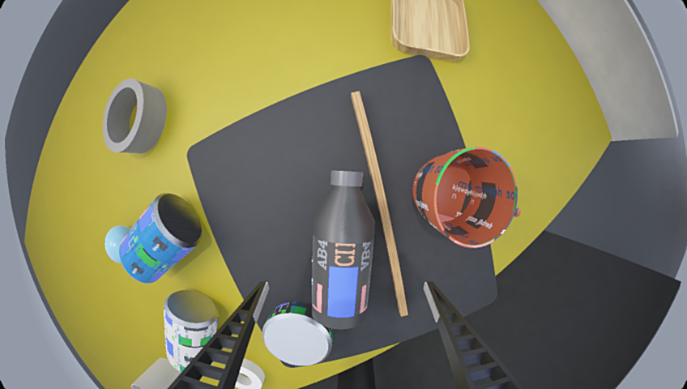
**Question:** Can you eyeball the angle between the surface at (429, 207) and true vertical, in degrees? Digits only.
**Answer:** 1

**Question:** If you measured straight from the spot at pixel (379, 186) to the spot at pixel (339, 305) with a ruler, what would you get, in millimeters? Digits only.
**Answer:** 122

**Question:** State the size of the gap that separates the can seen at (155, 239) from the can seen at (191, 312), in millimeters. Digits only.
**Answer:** 26

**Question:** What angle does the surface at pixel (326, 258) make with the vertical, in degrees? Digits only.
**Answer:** 61

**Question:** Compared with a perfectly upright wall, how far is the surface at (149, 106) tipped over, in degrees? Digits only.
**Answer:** 0

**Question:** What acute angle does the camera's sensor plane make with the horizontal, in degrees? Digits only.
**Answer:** 6

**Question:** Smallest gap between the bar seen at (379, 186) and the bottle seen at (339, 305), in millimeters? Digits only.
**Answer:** 10

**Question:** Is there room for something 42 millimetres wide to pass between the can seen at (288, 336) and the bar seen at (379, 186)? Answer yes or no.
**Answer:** yes

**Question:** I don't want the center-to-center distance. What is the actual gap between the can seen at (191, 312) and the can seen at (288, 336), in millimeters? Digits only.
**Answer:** 63

